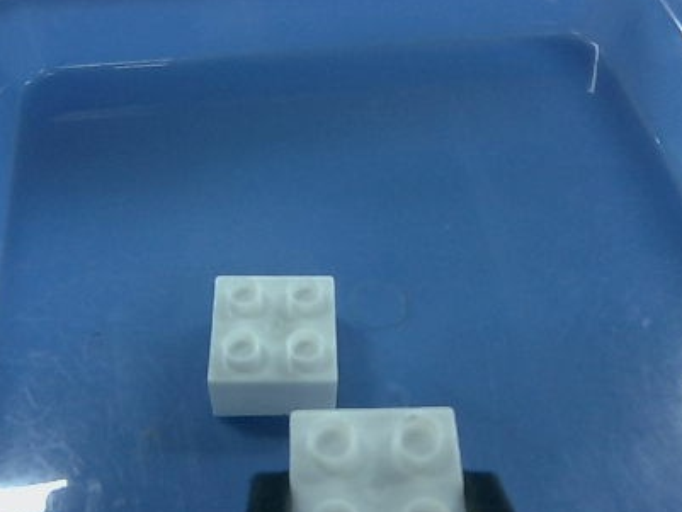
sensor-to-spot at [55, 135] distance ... 27 centimetres
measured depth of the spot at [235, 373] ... 19 centimetres
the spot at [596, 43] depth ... 30 centimetres
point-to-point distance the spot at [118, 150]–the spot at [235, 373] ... 11 centimetres
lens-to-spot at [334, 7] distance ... 29 centimetres
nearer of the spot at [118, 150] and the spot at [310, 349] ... the spot at [310, 349]
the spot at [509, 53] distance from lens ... 30 centimetres
